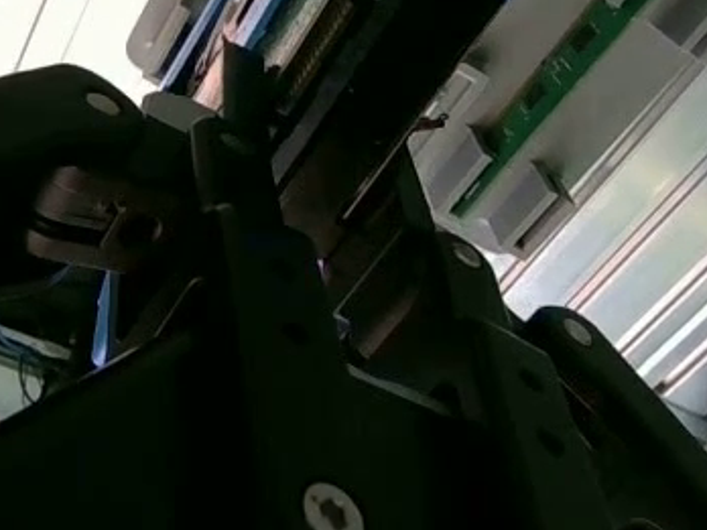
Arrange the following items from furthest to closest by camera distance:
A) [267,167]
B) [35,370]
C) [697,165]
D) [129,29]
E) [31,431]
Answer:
1. [35,370]
2. [697,165]
3. [129,29]
4. [267,167]
5. [31,431]

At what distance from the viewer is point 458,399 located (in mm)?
101

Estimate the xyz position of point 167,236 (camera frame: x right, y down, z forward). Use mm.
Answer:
(-27, -4, 114)

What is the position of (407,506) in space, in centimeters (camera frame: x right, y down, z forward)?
(0.5, 2.3, 8.1)

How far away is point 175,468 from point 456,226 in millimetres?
320

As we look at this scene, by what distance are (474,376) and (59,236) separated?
0.187ft

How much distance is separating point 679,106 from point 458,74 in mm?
105

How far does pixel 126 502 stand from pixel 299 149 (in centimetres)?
8.4

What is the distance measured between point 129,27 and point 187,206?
23.7 cm

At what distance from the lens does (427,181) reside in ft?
1.199

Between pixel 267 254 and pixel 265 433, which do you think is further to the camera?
pixel 267 254

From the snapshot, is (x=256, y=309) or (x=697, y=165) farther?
(x=697, y=165)

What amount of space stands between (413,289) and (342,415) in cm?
5.2

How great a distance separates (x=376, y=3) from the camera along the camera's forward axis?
131 millimetres

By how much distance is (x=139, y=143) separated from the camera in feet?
0.361

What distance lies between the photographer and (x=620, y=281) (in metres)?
0.422

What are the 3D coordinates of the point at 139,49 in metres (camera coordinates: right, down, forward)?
(-0.089, -0.090, 0.322)

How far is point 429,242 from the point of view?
13.1 centimetres

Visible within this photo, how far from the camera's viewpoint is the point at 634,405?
11.8 centimetres

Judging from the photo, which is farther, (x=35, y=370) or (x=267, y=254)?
(x=35, y=370)

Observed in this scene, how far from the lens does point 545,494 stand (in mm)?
82

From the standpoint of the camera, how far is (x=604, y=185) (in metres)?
0.386

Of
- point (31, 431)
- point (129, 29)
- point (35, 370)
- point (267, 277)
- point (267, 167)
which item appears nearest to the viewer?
point (31, 431)
